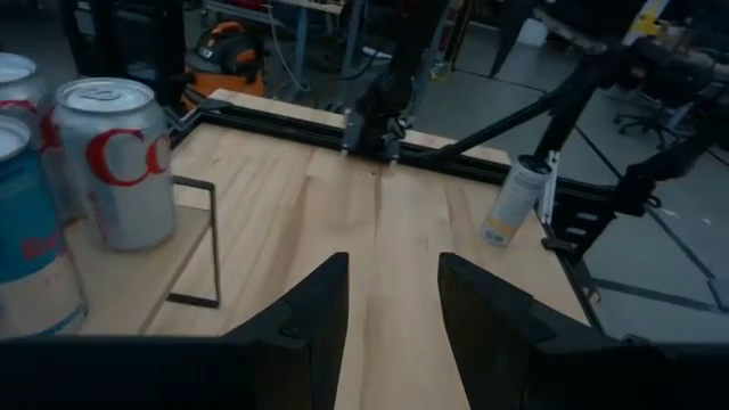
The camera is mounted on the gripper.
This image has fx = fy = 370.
[request] Asked which side of the white canned beverage at pixel (107, 117) the can at pixel (527, 177) is on, which answer would be the truth, left or right?
[reply] Right.
[request] Suppose the can at pixel (527, 177) got nudged directly toward the white canned beverage at pixel (107, 117). Would it move to the right or left in the image?
[reply] Left.
[request] If the rule is 'grab the can at pixel (527, 177) unless it is closer to the camera than the white canned beverage at pixel (107, 117)', should the can at pixel (527, 177) be grabbed?
[reply] Yes.
